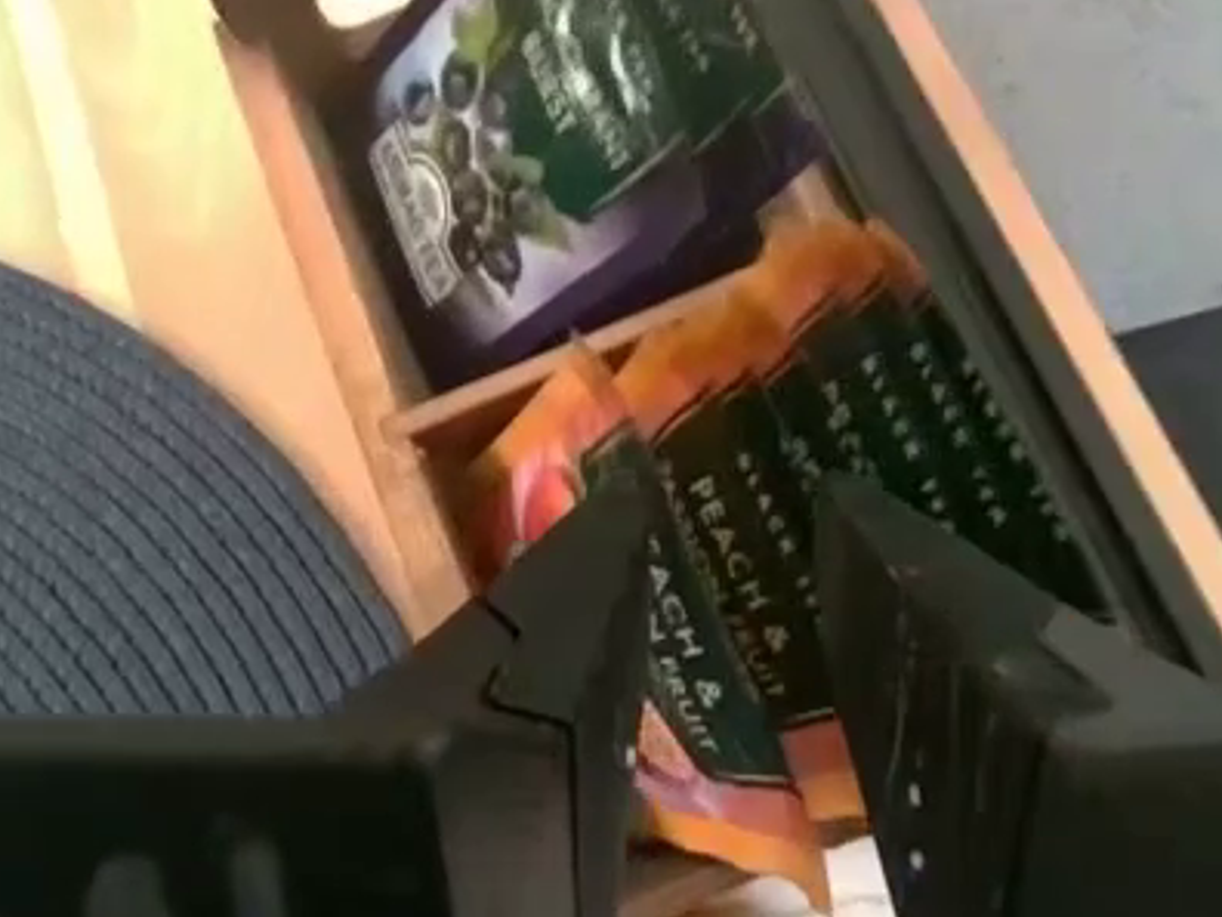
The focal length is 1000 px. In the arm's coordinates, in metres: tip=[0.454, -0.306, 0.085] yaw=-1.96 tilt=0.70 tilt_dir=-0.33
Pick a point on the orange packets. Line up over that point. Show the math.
Orange packets: at (748, 551)
Spot straight below the gripper: (727, 571)
Gap right in the picture ≈ 0.002 m
Gap up in the picture ≈ 0.002 m
Picture right, in the arm's axes = (cos(yaw), sin(yaw)) = (cos(-1.96), sin(-1.96)) = (-0.379, -0.925)
Picture up, in the arm's axes = (-sin(yaw), cos(yaw)) = (0.925, -0.379)
Move = gap right × picture right + gap up × picture up = 0.002 × (-0.379, -0.925) + 0.002 × (0.925, -0.379) = (0.001, -0.003) m
Target = tip + move = (0.454, -0.306) + (0.001, -0.003) = (0.455, -0.309) m
Distance to move = √(0.001² + (-0.003)²) = 0.003 m
Lined up before moving (within 0.02 m)? 0.003 < 0.02, so yes
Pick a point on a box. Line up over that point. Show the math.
Box: at (307, 112)
Spot straight below the gripper: (727, 571)
Gap right in the picture ≈ -0.071 m
Gap up in the picture ≈ 0.084 m
Picture right, in the arm's axes = (cos(yaw), sin(yaw)) = (cos(-1.96), sin(-1.96)) = (-0.379, -0.925)
Picture up, in the arm's axes = (-sin(yaw), cos(yaw)) = (0.925, -0.379)
Move = gap right × picture right + gap up × picture up = -0.071 × (-0.379, -0.925) + 0.084 × (0.925, -0.379) = (0.105, 0.034) m
Target = tip + move = (0.454, -0.306) + (0.105, 0.034) = (0.559, -0.272) m
Distance to move = √(0.105² + 0.034²) = 0.110 m
Lined up before moving (within 0.02 m)? 0.110 ≥ 0.02, so no
